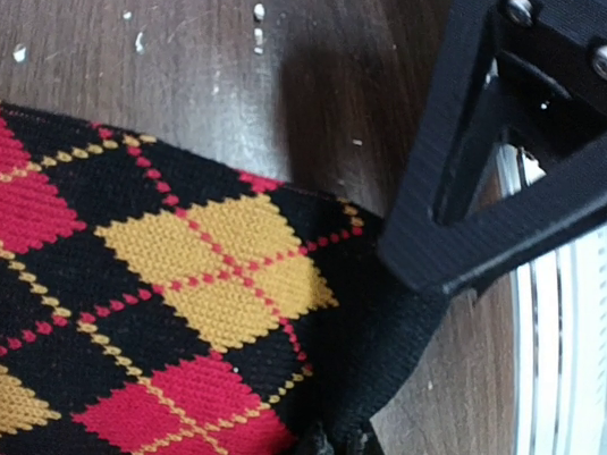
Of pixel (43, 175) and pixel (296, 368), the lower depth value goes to pixel (43, 175).
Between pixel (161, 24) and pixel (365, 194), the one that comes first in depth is pixel (161, 24).
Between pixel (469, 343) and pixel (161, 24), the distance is 145 mm.
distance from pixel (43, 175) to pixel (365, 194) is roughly 85 mm
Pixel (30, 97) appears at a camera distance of 69 mm.
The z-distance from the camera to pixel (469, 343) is 130 mm.
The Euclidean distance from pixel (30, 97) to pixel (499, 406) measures 197 mm.
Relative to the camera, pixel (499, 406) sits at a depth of 140 mm.
